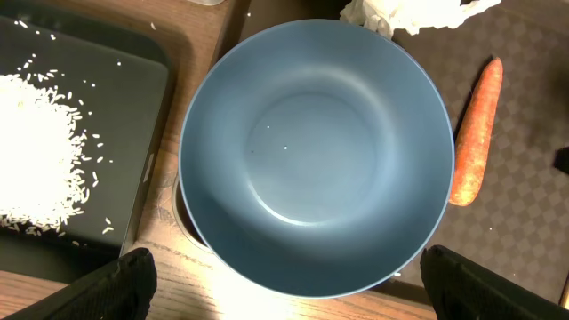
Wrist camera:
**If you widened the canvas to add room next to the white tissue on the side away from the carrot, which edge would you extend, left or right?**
Left.

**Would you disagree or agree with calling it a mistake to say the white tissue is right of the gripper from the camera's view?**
Disagree.

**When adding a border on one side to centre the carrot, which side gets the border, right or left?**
Right.

